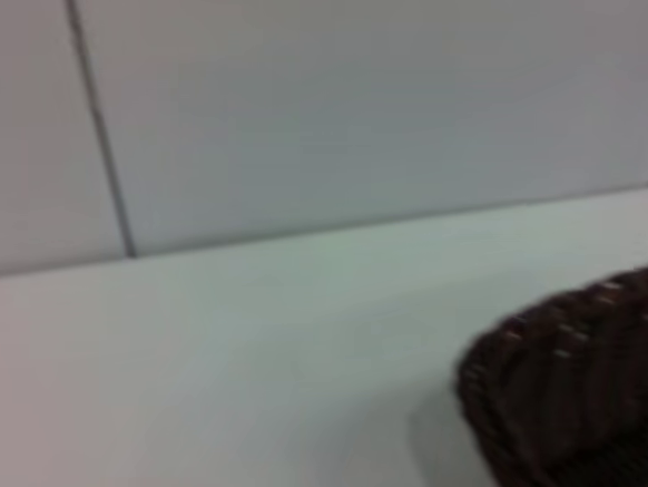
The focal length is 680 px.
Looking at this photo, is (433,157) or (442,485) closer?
(442,485)

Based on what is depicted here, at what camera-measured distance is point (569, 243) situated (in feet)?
1.891

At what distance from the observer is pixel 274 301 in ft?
1.677

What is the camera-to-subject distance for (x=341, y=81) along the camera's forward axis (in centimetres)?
51.3

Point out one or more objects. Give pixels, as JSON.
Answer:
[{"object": "brown basket", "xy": [580, 398]}]

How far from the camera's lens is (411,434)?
0.422 metres

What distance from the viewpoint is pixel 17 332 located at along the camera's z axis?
481mm

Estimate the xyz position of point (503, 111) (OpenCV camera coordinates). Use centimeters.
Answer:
(14.8, -10.9, 57.0)

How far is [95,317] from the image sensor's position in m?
0.495

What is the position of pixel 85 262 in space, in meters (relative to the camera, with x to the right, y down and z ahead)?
(-0.195, 0.016, 0.553)

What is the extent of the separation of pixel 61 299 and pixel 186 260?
0.326ft

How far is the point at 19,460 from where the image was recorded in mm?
395

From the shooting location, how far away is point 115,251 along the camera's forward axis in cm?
55.5

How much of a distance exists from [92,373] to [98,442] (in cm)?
5.8

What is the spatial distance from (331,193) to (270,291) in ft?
0.358

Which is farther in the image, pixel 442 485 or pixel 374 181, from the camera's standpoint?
pixel 374 181

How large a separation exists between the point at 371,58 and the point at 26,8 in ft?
0.773
